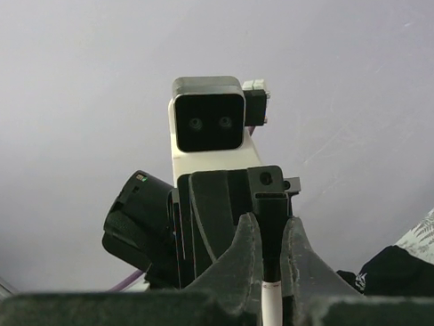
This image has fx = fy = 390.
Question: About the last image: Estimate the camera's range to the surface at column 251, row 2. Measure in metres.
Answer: From where the picture was taken, the surface at column 251, row 2 is about 0.646 m away.

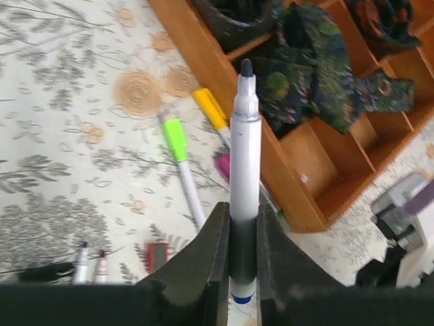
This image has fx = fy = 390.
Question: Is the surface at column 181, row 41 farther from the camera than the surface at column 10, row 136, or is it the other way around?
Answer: Depth comparison of the surface at column 181, row 41 and the surface at column 10, row 136: the farther is the surface at column 181, row 41.

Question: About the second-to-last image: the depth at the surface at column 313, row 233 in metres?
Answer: Judging by eye, the surface at column 313, row 233 is 0.704 m from the camera.

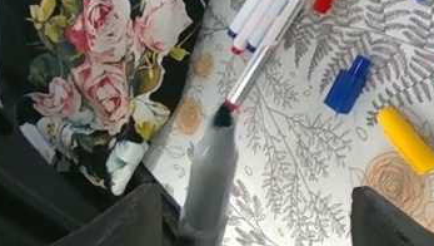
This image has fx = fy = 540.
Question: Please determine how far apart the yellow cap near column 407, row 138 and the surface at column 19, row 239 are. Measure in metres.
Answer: A straight line from the yellow cap near column 407, row 138 to the surface at column 19, row 239 would be 0.196 m long.

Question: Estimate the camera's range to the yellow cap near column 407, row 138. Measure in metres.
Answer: The yellow cap near column 407, row 138 lies at roughly 0.271 m from the camera.

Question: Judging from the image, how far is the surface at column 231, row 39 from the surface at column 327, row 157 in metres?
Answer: The distance from the surface at column 231, row 39 to the surface at column 327, row 157 is 0.115 m.

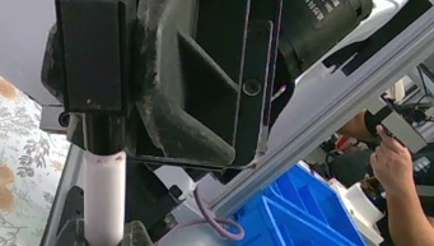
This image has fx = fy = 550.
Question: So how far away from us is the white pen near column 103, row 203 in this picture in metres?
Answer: Relative to the camera, the white pen near column 103, row 203 sits at a depth of 0.116 m.

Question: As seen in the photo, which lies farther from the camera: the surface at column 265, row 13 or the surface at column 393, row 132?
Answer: Of the surface at column 265, row 13 and the surface at column 393, row 132, the one sitting further away is the surface at column 393, row 132.

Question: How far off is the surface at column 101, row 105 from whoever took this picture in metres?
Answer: Looking through the camera, the surface at column 101, row 105 is about 0.106 m away.

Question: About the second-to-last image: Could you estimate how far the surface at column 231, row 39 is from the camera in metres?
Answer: From where the picture was taken, the surface at column 231, row 39 is about 0.382 m away.

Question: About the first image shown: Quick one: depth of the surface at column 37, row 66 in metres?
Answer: The surface at column 37, row 66 sits 0.653 m from the camera.

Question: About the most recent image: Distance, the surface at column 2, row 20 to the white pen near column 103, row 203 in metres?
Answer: In the real scene, the surface at column 2, row 20 and the white pen near column 103, row 203 are separated by 0.748 m, point to point.

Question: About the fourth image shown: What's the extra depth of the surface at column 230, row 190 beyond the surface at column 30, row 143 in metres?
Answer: Compared with the surface at column 30, row 143, the surface at column 230, row 190 is farther from the lens by 0.209 m.

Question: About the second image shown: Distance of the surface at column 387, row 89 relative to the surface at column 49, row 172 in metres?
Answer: A straight line from the surface at column 49, row 172 to the surface at column 387, row 89 would be 0.322 m long.

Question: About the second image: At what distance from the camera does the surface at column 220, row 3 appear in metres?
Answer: The depth of the surface at column 220, row 3 is 0.350 m.

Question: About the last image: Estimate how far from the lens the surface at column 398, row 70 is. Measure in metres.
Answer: Judging by eye, the surface at column 398, row 70 is 0.835 m from the camera.

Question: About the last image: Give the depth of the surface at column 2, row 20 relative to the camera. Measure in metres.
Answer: The camera is separated from the surface at column 2, row 20 by 0.782 m.

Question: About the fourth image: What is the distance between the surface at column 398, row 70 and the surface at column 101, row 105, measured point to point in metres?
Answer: The distance from the surface at column 398, row 70 to the surface at column 101, row 105 is 0.781 m.

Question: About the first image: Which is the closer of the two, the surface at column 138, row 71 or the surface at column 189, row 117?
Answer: Of the surface at column 138, row 71 and the surface at column 189, row 117, nearest the camera position is the surface at column 189, row 117.

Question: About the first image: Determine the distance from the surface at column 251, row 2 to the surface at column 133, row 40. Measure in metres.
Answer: The surface at column 251, row 2 and the surface at column 133, row 40 are 0.202 m apart.

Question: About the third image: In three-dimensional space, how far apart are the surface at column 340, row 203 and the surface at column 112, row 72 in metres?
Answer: Measured point to point, the surface at column 340, row 203 and the surface at column 112, row 72 are 0.211 m apart.

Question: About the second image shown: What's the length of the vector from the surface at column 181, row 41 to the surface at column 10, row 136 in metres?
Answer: The surface at column 10, row 136 lies at a distance from the surface at column 181, row 41 of about 0.157 m.

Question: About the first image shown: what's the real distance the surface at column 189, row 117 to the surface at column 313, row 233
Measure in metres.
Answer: The surface at column 189, row 117 and the surface at column 313, row 233 sit about 0.532 m from each other.

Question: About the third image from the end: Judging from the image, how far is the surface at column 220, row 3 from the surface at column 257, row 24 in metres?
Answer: A straight line from the surface at column 220, row 3 to the surface at column 257, row 24 would be 0.054 m long.

